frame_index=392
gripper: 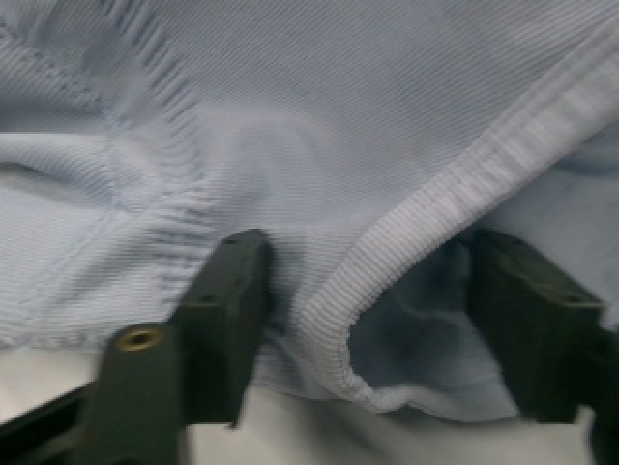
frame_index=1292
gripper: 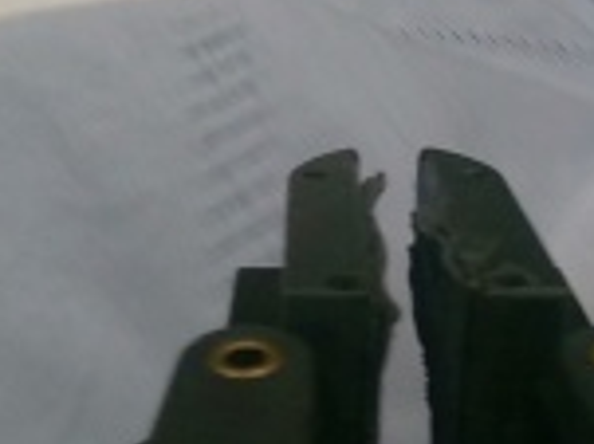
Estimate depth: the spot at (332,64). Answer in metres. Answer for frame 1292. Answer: 0.232 m
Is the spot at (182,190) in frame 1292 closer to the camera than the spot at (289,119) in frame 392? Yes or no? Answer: No
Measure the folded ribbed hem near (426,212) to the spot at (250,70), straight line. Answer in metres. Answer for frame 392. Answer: 0.072 m
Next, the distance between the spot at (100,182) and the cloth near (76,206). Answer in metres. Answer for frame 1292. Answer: 0.008 m
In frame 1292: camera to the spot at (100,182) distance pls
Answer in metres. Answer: 0.200 m
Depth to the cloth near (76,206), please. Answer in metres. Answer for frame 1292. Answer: 0.196 m
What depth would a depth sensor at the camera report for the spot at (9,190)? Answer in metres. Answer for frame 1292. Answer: 0.196 m
